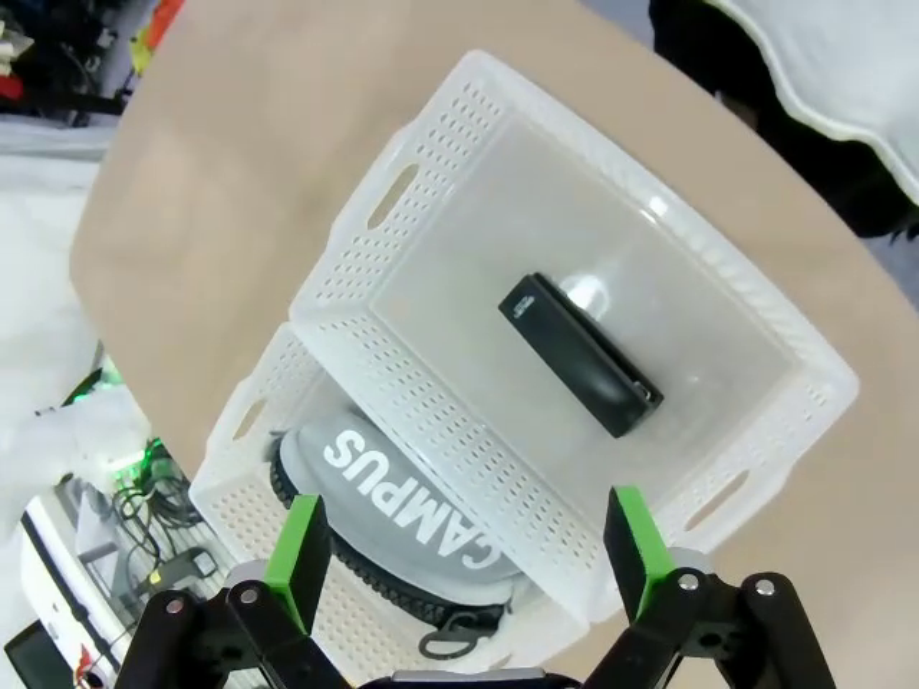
Q: What is the real-world size of the black stapler at its longest?
A: 4.3 inches.
Q: Can you tell me whether the grey pouch or the black stapler is closer to the camera?
A: The black stapler.
Q: What is the distance between the grey pouch at (402, 514) and the black stapler at (582, 355), measured point to point?
A: 6.8 inches.
